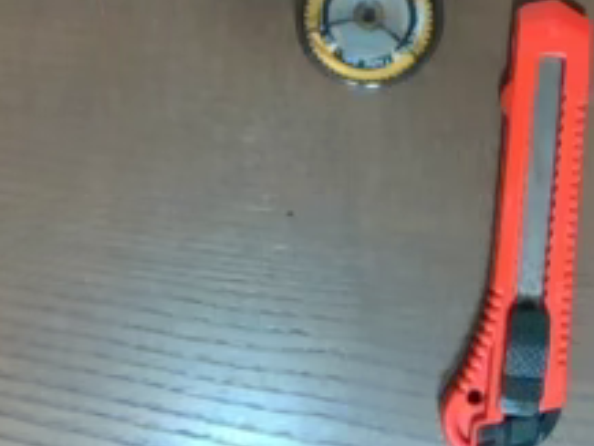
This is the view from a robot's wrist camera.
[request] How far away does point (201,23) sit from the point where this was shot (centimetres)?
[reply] Depth: 29.5cm.
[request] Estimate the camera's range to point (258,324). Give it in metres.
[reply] Approximately 0.302m.
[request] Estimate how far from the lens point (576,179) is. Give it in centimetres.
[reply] That's 28.4cm.
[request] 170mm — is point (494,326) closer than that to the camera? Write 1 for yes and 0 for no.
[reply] 0
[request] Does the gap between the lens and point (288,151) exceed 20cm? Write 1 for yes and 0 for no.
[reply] 1
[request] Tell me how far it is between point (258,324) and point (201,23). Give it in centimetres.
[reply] I get 10.3cm.
